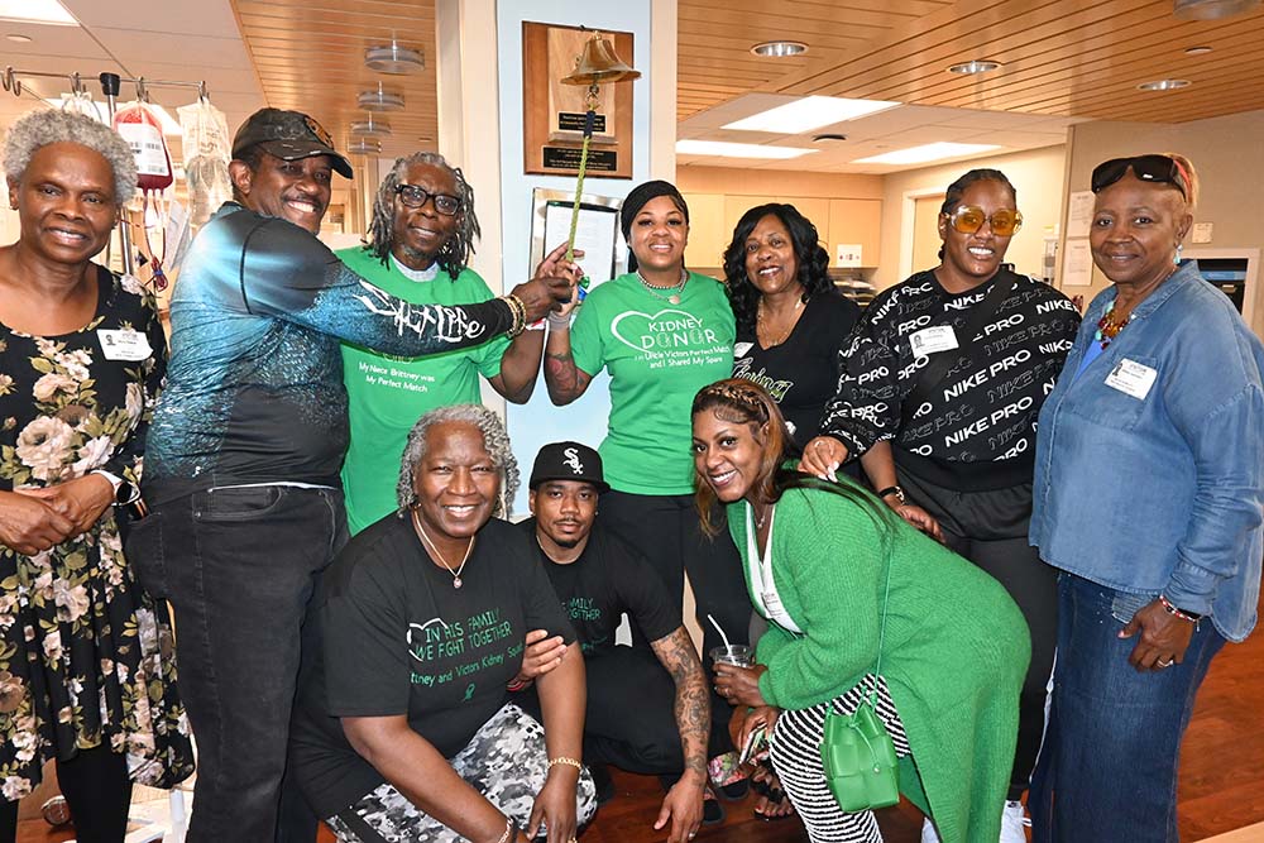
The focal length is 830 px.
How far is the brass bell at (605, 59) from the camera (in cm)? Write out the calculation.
Endpoints: (563, 77), (640, 77)
Physical size ~ 19.9 cm
Size in pixels = 640 - 563 = 77 px
Depth = focal length * physical size / size in pixels = 830 * 19.9 / 77 = 214.5 cm
